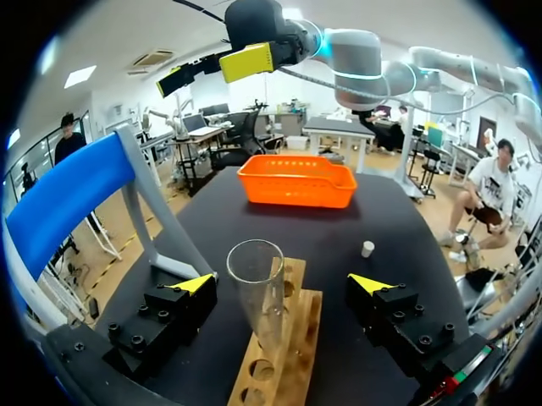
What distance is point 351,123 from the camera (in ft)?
6.428

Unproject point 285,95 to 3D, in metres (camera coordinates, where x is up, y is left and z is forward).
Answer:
(3.216, -0.173, 4.211)

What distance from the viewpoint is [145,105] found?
126.33 inches

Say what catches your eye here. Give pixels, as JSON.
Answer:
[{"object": "wooden rack", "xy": [284, 364]}]

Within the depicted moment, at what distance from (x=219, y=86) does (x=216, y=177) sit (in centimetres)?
554.5

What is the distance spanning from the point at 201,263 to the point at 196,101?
6.457 metres

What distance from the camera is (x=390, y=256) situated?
30.2 centimetres

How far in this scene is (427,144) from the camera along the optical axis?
165.2 centimetres

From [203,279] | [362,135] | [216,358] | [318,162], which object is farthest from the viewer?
[362,135]

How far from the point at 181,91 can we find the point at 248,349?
21.988 feet

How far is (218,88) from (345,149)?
424.8 cm

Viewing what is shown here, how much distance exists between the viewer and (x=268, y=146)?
1933 mm

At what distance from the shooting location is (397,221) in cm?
39.1

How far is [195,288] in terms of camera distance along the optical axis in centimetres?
7.9

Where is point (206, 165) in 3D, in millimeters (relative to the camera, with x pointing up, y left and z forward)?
(665, 1053, 2376)

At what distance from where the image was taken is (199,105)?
4.810 m

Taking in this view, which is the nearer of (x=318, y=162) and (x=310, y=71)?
(x=318, y=162)

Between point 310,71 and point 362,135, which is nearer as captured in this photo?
point 362,135
